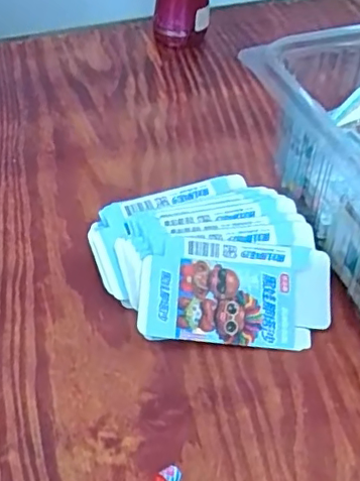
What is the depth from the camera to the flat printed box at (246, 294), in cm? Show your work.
Opposite edges: (139, 287), (330, 303)
Physical size across the view ≈ 15.0 cm
Apparent size = √((330 - 139)² + (303 - 287)²) = 192 px
Focal length ≈ 560 px
Distance from the camera = focal length · physical size / apparent size = 560 · 15.0 / 192 = 43.8 cm
